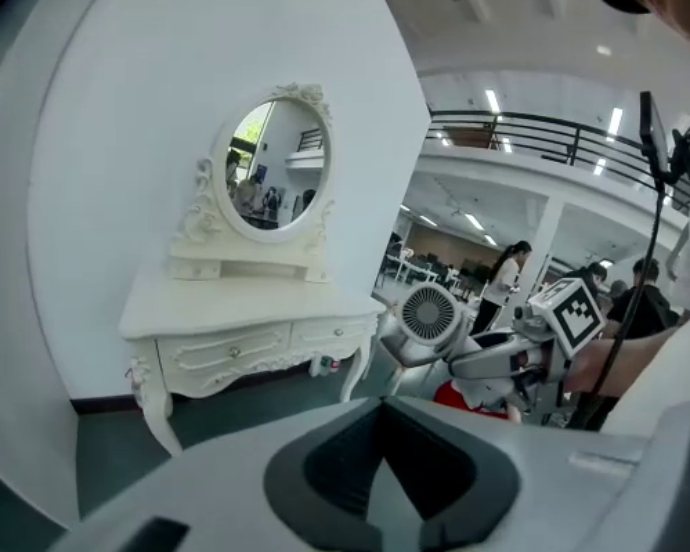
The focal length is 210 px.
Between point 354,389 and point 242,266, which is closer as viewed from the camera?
point 242,266

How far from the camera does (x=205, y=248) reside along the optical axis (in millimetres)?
773

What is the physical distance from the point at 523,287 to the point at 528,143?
2.355 metres

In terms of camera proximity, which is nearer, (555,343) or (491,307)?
(555,343)

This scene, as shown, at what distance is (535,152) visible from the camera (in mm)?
2247

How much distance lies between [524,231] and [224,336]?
17.209 ft

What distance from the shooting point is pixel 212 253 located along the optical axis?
754 mm

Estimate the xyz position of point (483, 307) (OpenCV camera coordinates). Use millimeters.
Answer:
(1677, 362, 2187)

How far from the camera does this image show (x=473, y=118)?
283.1 centimetres

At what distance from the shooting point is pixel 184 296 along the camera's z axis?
588mm

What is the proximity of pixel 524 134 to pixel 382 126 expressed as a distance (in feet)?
10.232

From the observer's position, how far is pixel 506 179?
2410mm

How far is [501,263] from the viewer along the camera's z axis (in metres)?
2.105

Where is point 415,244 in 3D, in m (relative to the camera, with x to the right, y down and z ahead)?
(1.845, -0.872, 5.322)

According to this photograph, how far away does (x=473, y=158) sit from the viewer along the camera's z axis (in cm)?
270.1

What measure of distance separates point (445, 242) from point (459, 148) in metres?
2.626

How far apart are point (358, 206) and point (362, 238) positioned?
22.2 cm

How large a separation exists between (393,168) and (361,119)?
0.417 meters

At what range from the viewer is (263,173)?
885 mm

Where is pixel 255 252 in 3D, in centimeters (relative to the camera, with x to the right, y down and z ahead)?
(-40.4, -10.9, 92.4)

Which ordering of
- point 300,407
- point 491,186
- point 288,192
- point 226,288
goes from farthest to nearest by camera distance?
1. point 491,186
2. point 300,407
3. point 288,192
4. point 226,288

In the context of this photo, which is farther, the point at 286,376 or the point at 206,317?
the point at 286,376

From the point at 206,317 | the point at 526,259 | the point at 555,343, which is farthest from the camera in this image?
the point at 526,259
